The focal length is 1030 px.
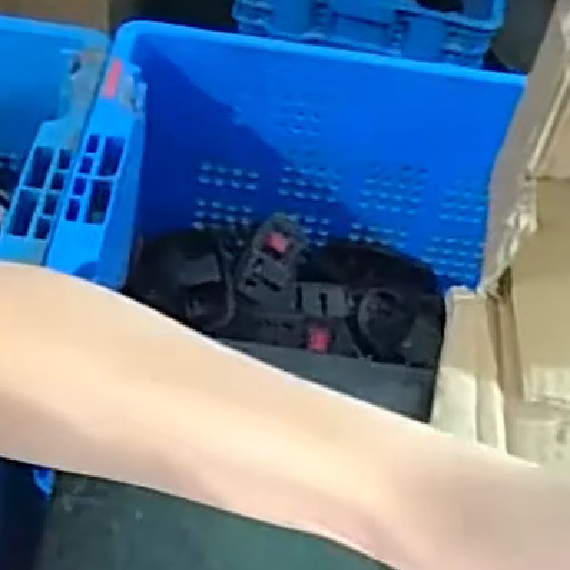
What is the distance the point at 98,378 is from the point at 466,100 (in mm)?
612

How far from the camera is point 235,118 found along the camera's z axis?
882mm

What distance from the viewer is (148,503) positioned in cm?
38.4

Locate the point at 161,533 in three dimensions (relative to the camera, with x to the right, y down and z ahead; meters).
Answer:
(-0.045, 0.088, 0.379)

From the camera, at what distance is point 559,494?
0.228 metres

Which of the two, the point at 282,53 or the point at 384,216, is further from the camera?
the point at 384,216

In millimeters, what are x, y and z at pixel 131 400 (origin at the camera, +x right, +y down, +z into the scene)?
(-45, 33, 307)

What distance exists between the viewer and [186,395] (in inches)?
11.63

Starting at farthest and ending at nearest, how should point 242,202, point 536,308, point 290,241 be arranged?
point 242,202 > point 290,241 > point 536,308

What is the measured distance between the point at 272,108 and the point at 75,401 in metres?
0.589

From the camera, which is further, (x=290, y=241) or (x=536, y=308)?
(x=290, y=241)

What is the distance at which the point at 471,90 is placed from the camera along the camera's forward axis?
2.803 feet

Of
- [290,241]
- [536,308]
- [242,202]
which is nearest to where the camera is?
[536,308]

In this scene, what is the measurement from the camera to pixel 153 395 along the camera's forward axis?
0.990 ft

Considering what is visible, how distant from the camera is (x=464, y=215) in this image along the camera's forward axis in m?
0.953

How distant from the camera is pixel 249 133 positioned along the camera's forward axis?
895 millimetres

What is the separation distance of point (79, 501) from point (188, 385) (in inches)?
4.28

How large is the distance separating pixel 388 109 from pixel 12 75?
1.047ft

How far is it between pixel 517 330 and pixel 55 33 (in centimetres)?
48.6

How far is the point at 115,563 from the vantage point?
1.214ft

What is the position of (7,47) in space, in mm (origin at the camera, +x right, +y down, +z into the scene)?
(-226, -193, 816)

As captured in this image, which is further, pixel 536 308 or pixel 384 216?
pixel 384 216

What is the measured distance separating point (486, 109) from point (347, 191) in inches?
5.82
